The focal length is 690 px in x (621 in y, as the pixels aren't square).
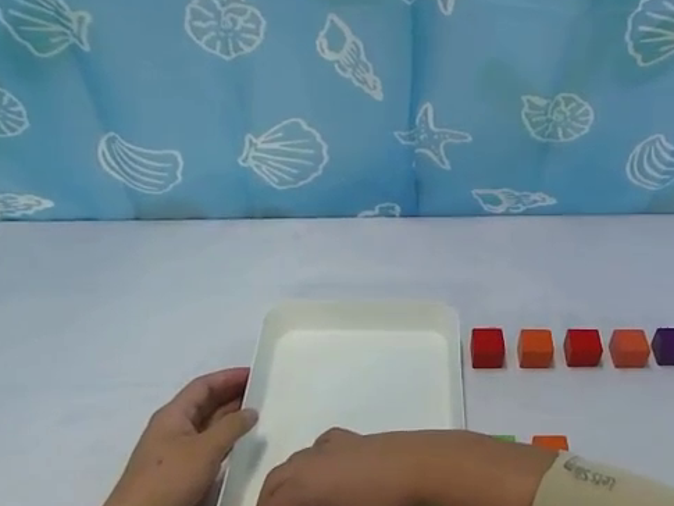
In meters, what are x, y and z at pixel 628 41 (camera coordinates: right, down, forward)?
(0.289, -0.234, 0.638)

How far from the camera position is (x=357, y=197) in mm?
832

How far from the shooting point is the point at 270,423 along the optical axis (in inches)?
25.11

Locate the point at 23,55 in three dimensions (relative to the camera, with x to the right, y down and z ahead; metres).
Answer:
(-0.293, -0.209, 0.702)

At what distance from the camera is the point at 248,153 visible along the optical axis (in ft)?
2.551

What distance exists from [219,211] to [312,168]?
13.5 centimetres

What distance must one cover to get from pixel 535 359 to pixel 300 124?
1.201 feet

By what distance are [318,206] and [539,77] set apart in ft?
1.020

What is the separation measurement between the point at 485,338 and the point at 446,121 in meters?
0.267

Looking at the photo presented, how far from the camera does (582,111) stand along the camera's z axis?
2.323 feet

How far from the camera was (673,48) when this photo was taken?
2.122 feet

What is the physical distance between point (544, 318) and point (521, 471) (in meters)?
0.273

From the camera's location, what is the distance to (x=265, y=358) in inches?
26.37

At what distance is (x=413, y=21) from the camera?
2.132ft

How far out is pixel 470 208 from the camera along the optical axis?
2.725 feet

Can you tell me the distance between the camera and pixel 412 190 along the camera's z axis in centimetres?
81.7

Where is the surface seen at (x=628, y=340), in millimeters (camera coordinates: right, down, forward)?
(287, 98, 653)
